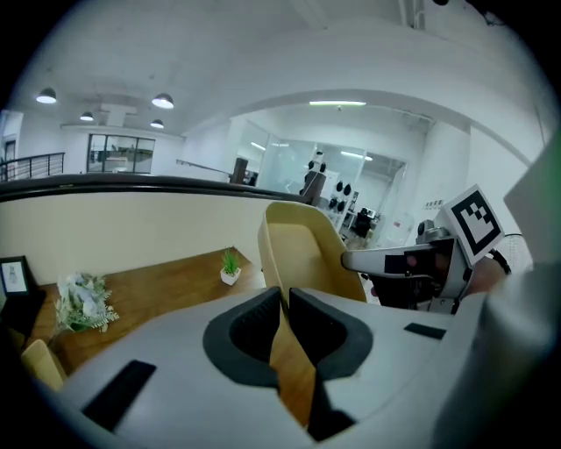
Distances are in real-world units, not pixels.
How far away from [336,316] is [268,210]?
0.137 m

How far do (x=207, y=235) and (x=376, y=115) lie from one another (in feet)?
11.849

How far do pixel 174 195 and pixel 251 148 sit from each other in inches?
145.43

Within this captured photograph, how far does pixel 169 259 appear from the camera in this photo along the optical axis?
385 millimetres

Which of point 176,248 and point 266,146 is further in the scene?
point 266,146

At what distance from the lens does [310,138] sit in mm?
3041

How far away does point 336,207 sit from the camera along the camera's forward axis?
116.26 inches

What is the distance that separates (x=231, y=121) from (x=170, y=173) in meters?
1.960

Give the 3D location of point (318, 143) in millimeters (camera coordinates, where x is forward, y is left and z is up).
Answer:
(2965, -898, 1996)

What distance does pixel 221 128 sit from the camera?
2.661 metres

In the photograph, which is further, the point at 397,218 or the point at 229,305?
the point at 397,218

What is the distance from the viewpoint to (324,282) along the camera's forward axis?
0.535 ft

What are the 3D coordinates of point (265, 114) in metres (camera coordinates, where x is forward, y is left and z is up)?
(2.823, 0.450, 2.788)

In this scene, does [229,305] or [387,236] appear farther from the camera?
[387,236]

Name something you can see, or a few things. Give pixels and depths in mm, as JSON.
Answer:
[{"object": "container", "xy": [301, 249], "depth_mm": 181}]

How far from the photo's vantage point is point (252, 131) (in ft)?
10.145

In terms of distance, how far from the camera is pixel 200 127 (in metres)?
3.131

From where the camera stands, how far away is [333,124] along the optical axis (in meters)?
2.613
